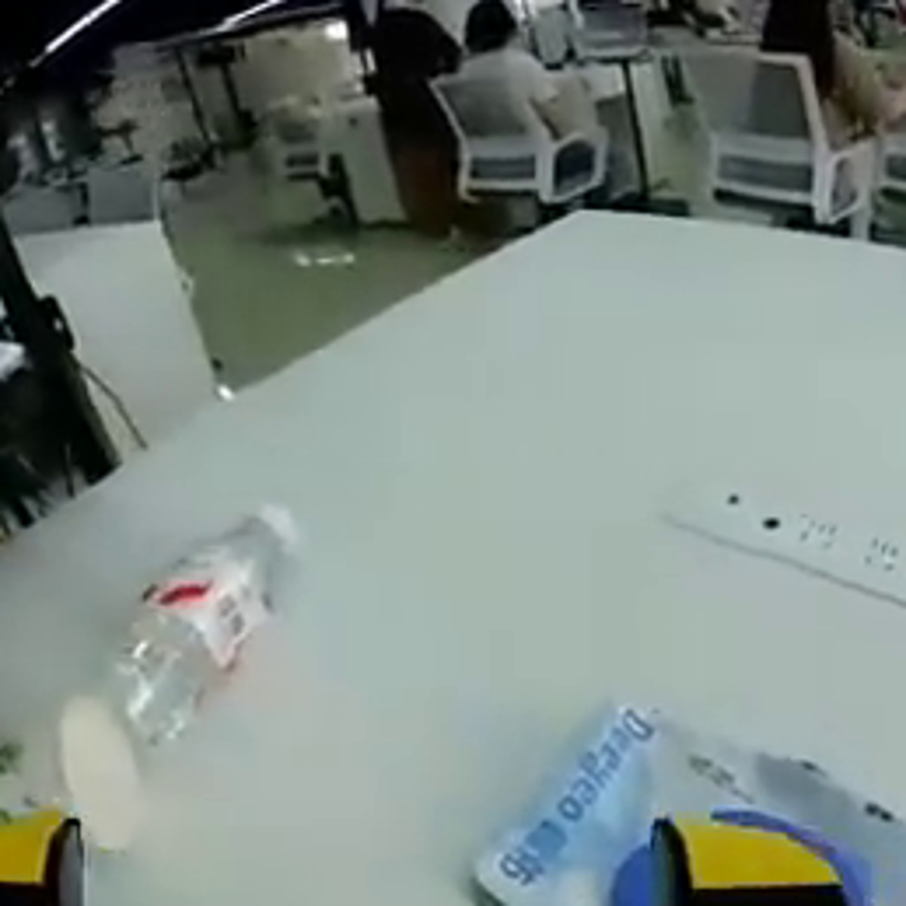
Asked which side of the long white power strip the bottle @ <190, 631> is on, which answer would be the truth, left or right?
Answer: left
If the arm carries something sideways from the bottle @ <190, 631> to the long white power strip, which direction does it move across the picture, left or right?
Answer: right
